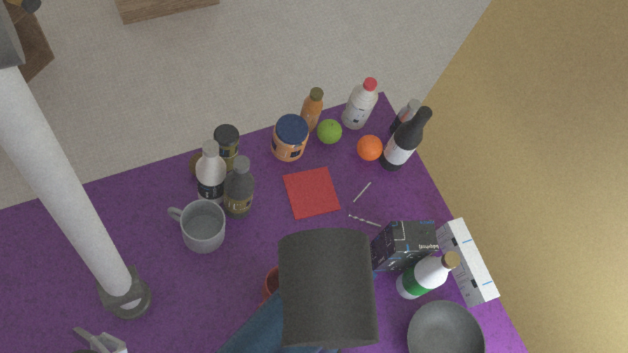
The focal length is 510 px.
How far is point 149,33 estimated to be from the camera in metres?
2.07

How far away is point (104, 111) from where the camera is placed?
189.9 centimetres

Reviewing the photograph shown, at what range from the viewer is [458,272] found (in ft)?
3.70

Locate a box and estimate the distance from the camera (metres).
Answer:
[403,245], 0.980 metres

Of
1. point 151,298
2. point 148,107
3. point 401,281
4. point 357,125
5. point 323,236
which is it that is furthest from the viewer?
point 148,107

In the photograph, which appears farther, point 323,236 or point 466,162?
point 466,162

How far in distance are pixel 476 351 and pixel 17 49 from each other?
991 mm

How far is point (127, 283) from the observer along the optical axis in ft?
2.83

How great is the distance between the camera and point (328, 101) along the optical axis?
2088 mm

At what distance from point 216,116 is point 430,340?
1228mm

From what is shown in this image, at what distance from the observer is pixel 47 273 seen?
1.01 metres

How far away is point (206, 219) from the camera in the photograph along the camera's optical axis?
110.5 cm

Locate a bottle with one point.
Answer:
(360, 104)

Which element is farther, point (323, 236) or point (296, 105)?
point (296, 105)

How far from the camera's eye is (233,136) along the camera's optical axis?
1051 mm

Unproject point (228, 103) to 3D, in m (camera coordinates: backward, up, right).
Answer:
(-2.003, 0.287, -0.336)

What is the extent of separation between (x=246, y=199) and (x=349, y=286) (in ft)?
2.12

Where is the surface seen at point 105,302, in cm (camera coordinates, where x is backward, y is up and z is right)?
(-86.9, -21.5, -35.4)

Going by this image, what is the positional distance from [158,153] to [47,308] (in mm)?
948
